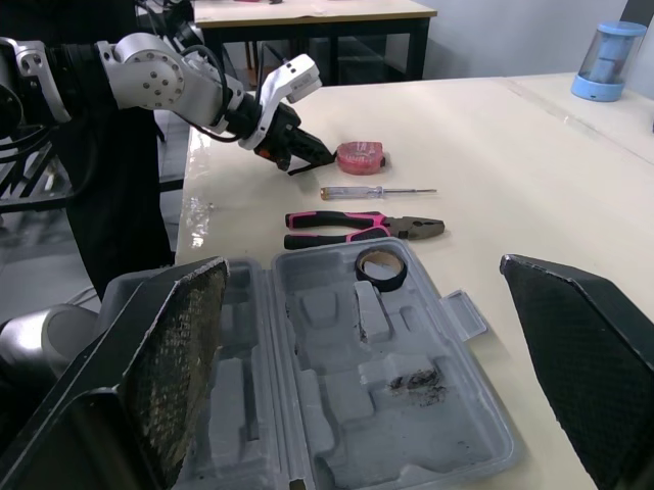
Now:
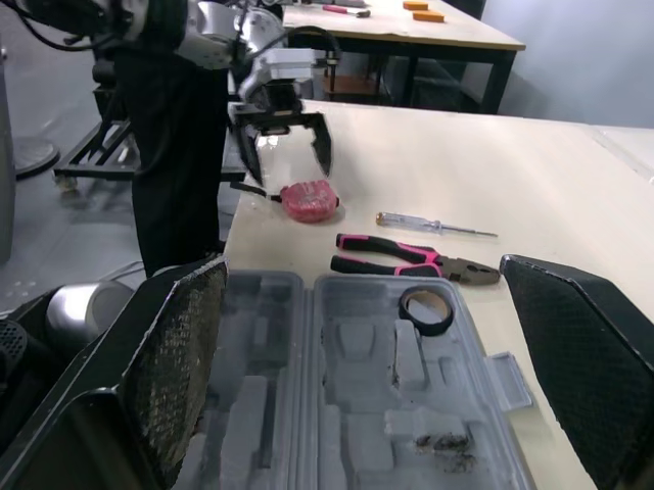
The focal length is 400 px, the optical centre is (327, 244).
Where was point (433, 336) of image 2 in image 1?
[391, 290]
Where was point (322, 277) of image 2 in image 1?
[277, 256]
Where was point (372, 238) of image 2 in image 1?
[320, 212]
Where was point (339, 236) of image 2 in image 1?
[288, 216]
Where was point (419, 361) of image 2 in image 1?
[382, 315]
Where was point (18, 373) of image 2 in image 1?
out of view
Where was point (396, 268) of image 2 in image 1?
[347, 236]
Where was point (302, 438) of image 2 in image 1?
[285, 405]
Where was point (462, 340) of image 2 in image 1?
[418, 289]
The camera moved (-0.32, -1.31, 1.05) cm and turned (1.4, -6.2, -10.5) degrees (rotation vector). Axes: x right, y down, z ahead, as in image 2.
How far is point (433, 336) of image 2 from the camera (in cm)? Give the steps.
Same point in image 1: (391, 290)
Lens distortion: small
Corrected for the turn = (391, 290) rotated by (-1.4, 6.2, 10.5) degrees = (426, 316)
Shift in y = 316 − 336 = -20 px
Pixels from centre = 316 − 244 = 72 px
Depth = (focal length × move down − pixels from centre × move ahead) ÷ shift = (400 × (-1.31) − 72 × 1.05) ÷ (-20) = (-524 − 75.6) ÷ (-20) = -599.6 ÷ (-20) = 30.0 cm
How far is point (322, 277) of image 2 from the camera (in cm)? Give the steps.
Same point in image 1: (277, 256)
Lens distortion: small
Corrected for the turn = (277, 256) rotated by (-1.4, 6.2, 10.5) degrees = (318, 260)
Shift in y = 260 − 277 = -17 px
Pixels from centre = 260 − 244 = 16 px
Depth = (focal length × move down − pixels from centre × move ahead) ÷ shift = (400 × (-1.31) − 16 × 1.05) ÷ (-17) = (-524 − 16.8) ÷ (-17) = -540.8 ÷ (-17) = 31.8 cm
